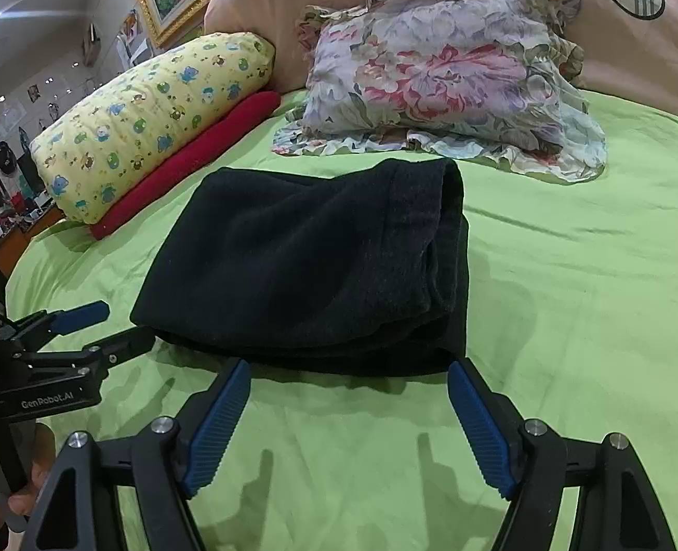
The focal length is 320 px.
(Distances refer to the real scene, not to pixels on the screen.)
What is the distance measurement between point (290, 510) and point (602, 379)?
17.8cm

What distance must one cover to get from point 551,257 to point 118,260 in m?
0.467

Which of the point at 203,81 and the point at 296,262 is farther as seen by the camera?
the point at 203,81

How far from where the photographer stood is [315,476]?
14.5cm

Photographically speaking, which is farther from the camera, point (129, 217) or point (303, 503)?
point (129, 217)

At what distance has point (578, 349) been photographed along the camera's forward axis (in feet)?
0.447

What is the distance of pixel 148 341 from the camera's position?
189mm

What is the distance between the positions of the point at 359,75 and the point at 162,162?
0.356m

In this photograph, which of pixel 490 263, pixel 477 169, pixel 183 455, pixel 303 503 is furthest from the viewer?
pixel 477 169

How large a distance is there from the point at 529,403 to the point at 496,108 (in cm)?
26.9

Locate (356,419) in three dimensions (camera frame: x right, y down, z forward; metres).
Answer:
(0.009, 0.079, 0.162)

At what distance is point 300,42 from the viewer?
1.465ft

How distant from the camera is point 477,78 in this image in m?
0.255

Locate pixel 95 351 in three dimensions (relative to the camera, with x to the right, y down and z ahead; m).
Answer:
(-0.124, 0.038, 0.124)

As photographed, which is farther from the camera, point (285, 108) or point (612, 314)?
point (285, 108)

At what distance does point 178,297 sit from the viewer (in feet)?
0.658

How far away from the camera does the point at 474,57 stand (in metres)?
0.250

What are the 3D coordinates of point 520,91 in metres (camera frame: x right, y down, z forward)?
(0.178, -0.183, 0.239)

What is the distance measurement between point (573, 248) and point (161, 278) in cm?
30.2

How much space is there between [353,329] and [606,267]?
178 millimetres

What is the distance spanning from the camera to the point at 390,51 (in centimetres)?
30.1

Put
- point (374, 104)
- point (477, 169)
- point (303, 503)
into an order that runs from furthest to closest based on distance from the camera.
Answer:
1. point (374, 104)
2. point (477, 169)
3. point (303, 503)

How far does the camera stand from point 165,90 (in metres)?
0.407
